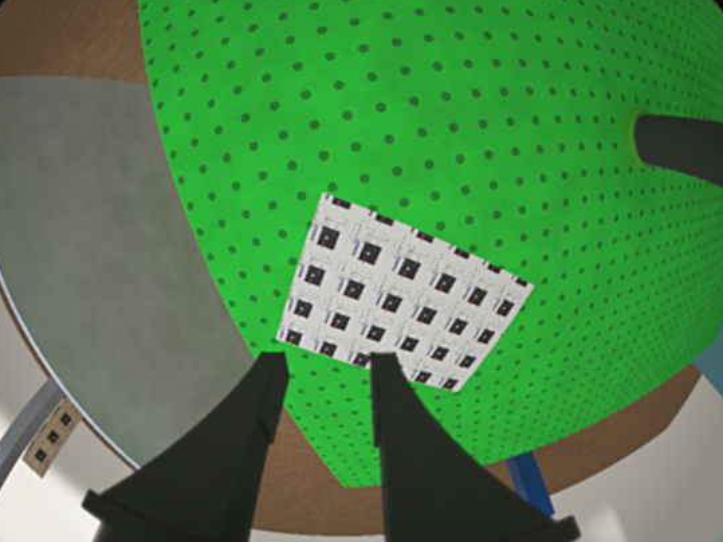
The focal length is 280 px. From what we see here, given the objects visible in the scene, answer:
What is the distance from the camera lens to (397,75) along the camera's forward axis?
0.242 metres

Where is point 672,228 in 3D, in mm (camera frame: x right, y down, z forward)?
(565, -87, 283)

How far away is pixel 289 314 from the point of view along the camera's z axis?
35.6cm

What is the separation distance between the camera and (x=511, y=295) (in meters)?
0.341

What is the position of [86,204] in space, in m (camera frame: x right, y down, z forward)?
(-0.514, -0.133, 0.341)

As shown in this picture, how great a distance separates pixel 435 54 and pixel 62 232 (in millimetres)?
606

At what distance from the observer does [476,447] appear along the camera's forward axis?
1.618 feet

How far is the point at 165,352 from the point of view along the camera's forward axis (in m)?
0.493

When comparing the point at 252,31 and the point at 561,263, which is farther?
the point at 561,263

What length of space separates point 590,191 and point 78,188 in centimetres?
82.8

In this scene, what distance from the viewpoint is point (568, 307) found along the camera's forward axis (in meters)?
0.349

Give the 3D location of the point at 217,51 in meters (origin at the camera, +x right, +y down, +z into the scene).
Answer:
(-0.160, -0.250, 0.223)

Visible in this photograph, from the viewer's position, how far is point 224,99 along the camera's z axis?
24.9 centimetres

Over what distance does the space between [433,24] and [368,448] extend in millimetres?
676

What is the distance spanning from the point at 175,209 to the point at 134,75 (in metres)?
0.955

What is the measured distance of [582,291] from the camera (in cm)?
33.7

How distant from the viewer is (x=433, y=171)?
28.2 cm

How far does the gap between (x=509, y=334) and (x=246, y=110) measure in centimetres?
44.6

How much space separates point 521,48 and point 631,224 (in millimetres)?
302
